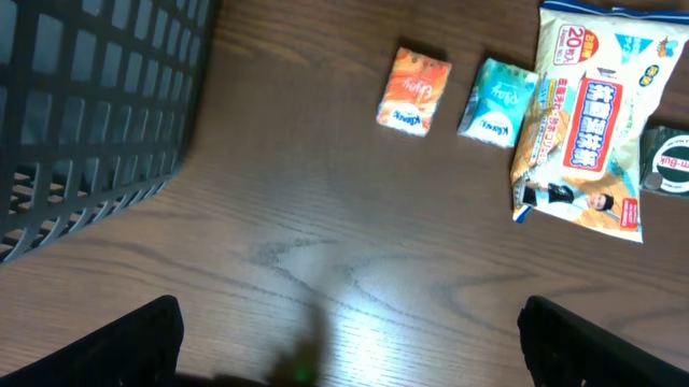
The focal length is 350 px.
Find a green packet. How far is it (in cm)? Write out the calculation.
Pixel: (663, 140)
Edge pixels: (664, 127), (664, 194)
Apparent span = 194 - 127 = 67 px
True span ≈ 6.5 cm
Distance from the camera = focal length · true span / apparent span = 350 · 6.5 / 67 = 34.0 cm
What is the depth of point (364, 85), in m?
0.36
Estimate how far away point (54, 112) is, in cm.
17.3
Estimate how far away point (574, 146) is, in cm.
32.4
